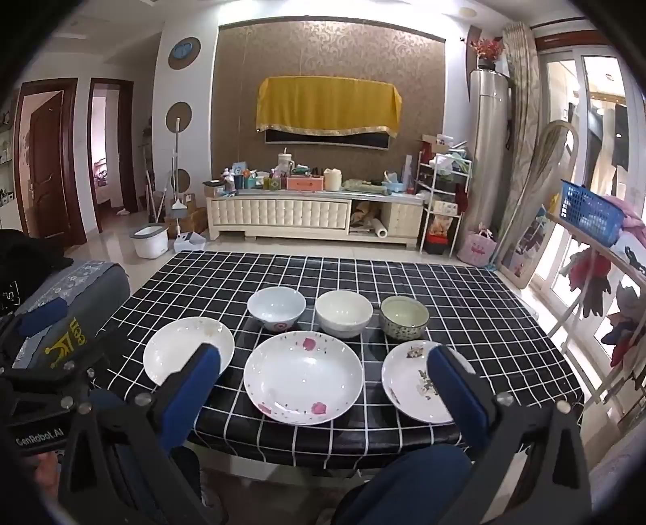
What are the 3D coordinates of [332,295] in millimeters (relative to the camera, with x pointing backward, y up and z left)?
(-493, -40, -17)

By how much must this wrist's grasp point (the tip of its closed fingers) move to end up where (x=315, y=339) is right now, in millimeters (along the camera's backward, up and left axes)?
(-289, -75, 15)

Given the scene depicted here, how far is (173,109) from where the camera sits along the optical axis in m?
1.57

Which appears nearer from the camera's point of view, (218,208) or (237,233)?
(218,208)

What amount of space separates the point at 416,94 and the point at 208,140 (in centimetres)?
183.1

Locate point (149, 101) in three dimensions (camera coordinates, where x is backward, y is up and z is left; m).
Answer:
(-2.048, 2.329, 2.348)

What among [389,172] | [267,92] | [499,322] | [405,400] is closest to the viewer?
[405,400]

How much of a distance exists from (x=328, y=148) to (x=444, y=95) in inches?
46.35

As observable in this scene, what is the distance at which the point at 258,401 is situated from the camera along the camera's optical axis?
0.994 feet

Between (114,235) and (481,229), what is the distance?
3.61m

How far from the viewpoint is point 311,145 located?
1.81m

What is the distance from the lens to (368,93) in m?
1.53

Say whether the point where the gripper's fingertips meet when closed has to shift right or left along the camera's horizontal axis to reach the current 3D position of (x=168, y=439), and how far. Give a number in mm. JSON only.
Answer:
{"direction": "left", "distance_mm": 54}

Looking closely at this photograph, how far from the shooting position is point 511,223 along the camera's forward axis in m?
1.58

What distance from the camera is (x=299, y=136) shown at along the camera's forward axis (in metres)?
1.73

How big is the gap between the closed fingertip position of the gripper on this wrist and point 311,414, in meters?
0.24

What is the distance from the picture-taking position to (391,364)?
37.3 cm

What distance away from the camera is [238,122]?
1712mm

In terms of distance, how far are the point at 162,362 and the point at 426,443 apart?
17.17 inches

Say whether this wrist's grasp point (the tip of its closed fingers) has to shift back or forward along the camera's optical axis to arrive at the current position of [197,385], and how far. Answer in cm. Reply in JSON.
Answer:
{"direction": "back", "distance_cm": 4.7}

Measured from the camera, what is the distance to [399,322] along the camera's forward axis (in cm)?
49.2

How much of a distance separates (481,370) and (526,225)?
2.08 metres

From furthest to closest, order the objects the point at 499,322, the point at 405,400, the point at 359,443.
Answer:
1. the point at 499,322
2. the point at 405,400
3. the point at 359,443

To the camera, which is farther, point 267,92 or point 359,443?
point 267,92

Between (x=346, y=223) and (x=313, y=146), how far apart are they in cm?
70.6

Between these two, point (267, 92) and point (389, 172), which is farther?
point (389, 172)

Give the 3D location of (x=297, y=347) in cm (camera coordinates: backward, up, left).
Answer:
(-41.3, -12.4, 4.6)
